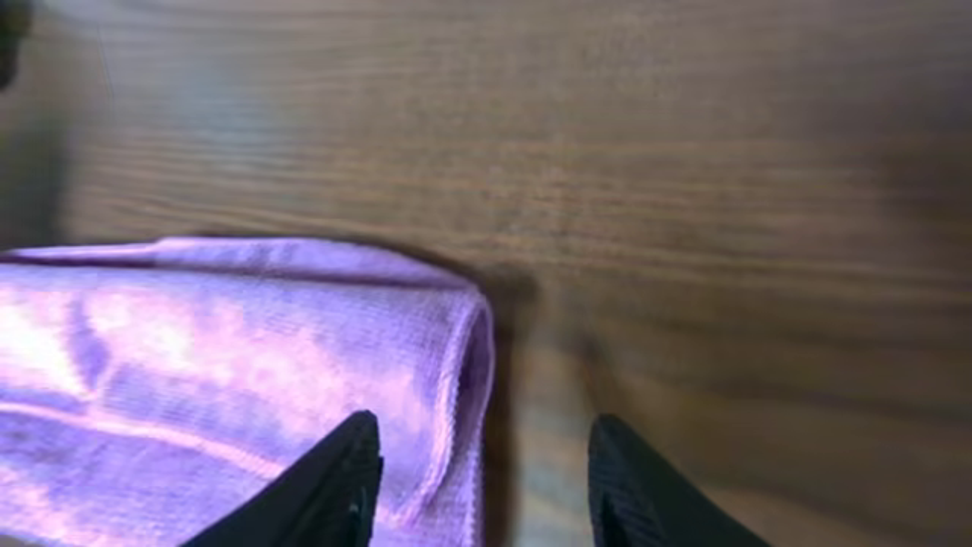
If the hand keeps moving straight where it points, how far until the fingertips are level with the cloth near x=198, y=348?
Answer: 7.5 cm
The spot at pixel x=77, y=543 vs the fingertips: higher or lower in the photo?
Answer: Lower
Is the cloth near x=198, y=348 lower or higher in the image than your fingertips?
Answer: Higher
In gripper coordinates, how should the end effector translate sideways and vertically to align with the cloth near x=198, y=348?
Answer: Left 10.1 cm, down 2.6 cm
